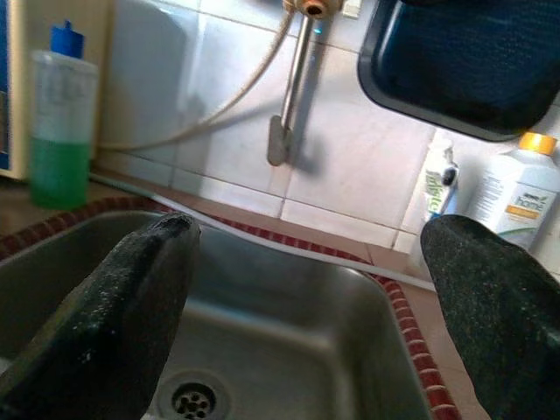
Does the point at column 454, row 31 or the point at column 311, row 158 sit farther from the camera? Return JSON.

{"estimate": "point at column 311, row 158"}

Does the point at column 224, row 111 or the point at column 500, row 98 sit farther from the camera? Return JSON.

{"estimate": "point at column 224, row 111"}

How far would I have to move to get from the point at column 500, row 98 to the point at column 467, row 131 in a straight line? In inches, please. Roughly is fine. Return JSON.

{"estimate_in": 2}

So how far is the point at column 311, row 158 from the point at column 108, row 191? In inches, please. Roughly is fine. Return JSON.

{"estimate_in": 12}

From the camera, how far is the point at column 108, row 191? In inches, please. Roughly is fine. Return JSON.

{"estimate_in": 20}

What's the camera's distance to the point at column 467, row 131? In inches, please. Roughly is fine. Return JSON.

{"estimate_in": 20}

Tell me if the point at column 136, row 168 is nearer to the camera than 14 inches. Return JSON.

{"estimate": false}

